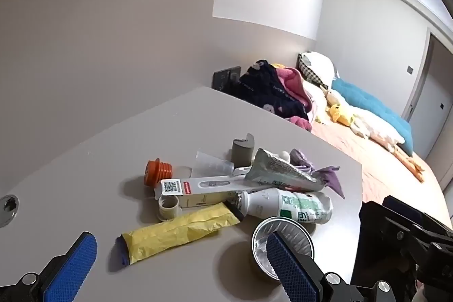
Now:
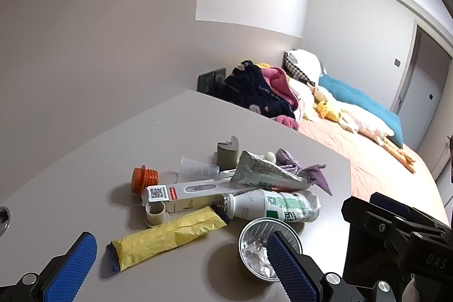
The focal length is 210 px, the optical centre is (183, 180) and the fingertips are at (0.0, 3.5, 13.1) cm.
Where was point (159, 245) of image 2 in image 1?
[171, 239]
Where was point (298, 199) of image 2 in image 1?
[312, 200]
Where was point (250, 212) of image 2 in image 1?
[264, 210]
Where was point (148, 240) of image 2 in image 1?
[160, 233]
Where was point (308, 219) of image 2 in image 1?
[320, 221]
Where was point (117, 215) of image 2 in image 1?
[129, 207]
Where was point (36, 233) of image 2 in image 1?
[43, 223]
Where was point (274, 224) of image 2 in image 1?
[288, 223]
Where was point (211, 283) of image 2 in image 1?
[221, 281]
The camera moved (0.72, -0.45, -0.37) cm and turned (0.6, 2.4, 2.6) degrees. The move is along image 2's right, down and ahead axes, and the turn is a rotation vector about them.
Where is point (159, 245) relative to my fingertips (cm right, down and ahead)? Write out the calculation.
Same point in image 1: (171, 239)
Lens distortion: small
Corrected for the turn = (171, 239) rotated by (-0.6, -2.4, -2.6) degrees = (165, 242)
Shift in x = 165 - 159 = 6 px, too small to triangulate
Estimated depth ~ 22.8 cm
Right of the camera ~ -2.6 cm
Down from the camera ~ 7.4 cm
Offset = (right, down, depth) - fingertips = (-2.6, 7.4, 22.8) - (0.0, 3.5, 13.1) = (-2.6, 3.9, 9.7) cm
Would the fingertips close on that exact spot? no
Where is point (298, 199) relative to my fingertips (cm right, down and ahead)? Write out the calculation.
Same point in image 1: (312, 200)
Lens distortion: too large to triangulate
Estimated depth ~ 25.9 cm
Right of the camera ~ 16.1 cm
Down from the camera ~ 2.7 cm
Offset = (right, down, depth) - fingertips = (16.1, 2.7, 25.9) - (0.0, 3.5, 13.1) = (16.1, -0.8, 12.8) cm
Would the fingertips close on that exact spot? no
